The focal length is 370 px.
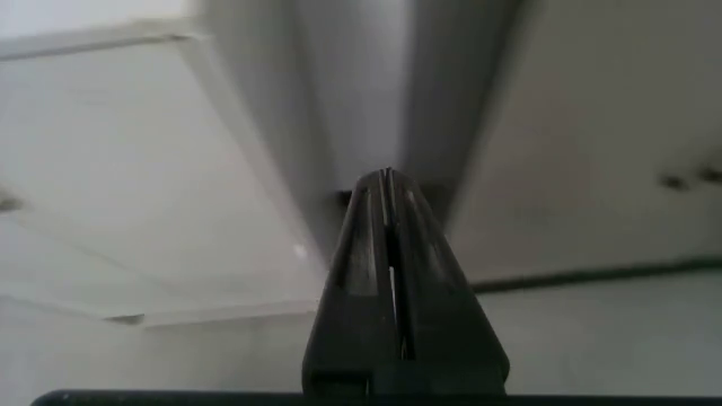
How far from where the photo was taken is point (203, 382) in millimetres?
855

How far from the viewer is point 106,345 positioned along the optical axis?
0.90 m

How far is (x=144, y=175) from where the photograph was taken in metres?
0.39

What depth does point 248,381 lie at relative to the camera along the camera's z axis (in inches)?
33.42

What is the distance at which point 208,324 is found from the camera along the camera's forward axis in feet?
2.99

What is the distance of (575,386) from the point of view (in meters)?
0.83

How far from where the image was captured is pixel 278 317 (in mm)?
899

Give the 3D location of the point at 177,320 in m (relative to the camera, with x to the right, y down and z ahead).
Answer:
(-0.439, 0.289, 0.892)

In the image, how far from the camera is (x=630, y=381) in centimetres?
84.0

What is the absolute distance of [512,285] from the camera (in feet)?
2.99
